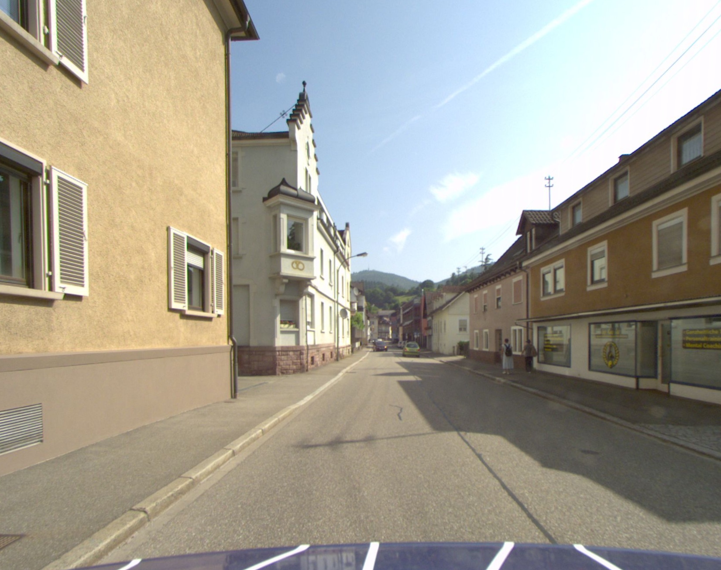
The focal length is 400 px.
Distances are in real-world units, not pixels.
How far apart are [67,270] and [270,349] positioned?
12872mm

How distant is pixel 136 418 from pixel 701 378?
1194cm

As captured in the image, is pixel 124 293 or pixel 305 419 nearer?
pixel 124 293

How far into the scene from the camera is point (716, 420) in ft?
25.2

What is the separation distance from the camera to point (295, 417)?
348 inches

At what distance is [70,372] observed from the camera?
5105 mm

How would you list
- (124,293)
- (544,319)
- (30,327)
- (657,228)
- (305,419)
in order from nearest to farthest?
1. (30,327)
2. (124,293)
3. (305,419)
4. (657,228)
5. (544,319)

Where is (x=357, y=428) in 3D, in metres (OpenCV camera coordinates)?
(-0.06, 2.80, 7.42)

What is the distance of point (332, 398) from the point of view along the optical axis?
11512mm

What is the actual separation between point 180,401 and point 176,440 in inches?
63.4

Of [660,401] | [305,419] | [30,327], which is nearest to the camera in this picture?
[30,327]

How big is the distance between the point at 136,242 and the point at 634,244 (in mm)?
12757

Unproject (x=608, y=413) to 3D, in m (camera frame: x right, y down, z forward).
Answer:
(5.84, 3.02, 8.77)

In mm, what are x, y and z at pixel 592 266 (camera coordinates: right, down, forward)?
(8197, -604, 14006)

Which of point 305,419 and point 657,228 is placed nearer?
point 305,419

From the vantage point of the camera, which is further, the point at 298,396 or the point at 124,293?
the point at 298,396

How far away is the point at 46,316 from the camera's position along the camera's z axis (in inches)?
195

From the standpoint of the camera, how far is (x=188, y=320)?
809cm

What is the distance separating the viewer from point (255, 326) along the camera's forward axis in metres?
18.0

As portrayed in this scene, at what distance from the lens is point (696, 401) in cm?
889

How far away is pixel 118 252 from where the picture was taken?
6.40 metres

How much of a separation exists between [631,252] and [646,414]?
5.31 metres

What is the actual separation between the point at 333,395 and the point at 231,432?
5790 millimetres
